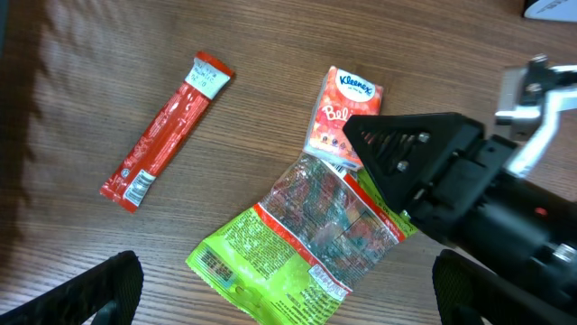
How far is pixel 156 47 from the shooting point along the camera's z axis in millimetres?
249

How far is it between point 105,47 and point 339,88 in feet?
0.654

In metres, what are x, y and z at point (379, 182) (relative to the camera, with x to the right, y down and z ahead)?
(0.056, 0.012, 0.181)

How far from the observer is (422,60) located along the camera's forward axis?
278 millimetres

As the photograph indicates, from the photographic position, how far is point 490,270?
15.9cm

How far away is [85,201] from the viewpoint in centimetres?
25.5

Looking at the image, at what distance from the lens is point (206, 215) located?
0.884 ft

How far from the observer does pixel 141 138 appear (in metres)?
0.247

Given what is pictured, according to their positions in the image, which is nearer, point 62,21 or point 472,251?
point 472,251

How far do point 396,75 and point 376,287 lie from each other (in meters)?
0.212

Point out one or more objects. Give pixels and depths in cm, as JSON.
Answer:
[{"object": "green bag", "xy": [306, 238], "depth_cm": 26.1}, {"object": "red stick", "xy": [167, 131], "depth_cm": 24.6}, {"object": "tissue pack", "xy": [343, 112], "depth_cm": 23.5}]

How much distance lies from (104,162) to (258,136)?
0.446ft

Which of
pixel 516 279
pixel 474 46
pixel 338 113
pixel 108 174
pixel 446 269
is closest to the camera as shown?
pixel 446 269

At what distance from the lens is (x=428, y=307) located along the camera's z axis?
0.309 meters

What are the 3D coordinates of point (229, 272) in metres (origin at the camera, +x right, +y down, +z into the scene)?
(-0.054, 0.098, 0.262)

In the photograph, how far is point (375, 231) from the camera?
0.266m

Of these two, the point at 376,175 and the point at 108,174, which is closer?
the point at 376,175

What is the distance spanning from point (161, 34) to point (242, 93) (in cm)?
8.3
